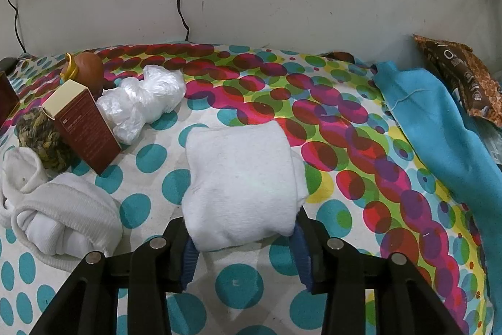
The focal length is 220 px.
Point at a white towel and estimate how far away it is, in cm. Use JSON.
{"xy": [247, 192], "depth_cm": 8.8}
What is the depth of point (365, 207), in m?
0.127
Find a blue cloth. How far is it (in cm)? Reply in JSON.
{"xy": [424, 109], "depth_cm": 15.2}
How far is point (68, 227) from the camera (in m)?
0.078
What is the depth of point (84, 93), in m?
0.102
